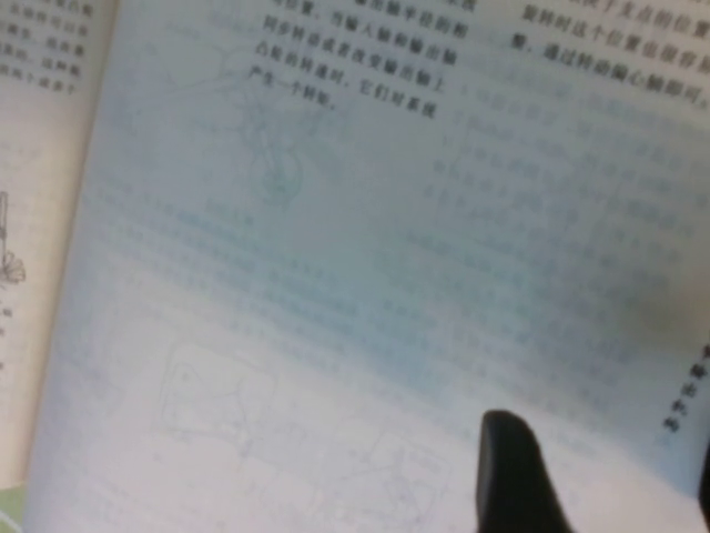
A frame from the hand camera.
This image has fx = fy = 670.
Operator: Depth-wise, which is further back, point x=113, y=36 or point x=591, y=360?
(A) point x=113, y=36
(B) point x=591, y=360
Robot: (A)
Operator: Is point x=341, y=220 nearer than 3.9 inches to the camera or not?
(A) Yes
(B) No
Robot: (B)
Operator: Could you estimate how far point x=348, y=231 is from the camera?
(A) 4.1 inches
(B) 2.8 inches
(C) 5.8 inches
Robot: (C)
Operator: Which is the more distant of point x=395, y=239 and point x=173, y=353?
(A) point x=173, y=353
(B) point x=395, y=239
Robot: (A)
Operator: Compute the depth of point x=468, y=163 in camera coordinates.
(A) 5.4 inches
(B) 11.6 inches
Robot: (A)
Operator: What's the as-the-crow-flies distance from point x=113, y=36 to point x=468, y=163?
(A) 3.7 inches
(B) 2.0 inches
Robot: (A)
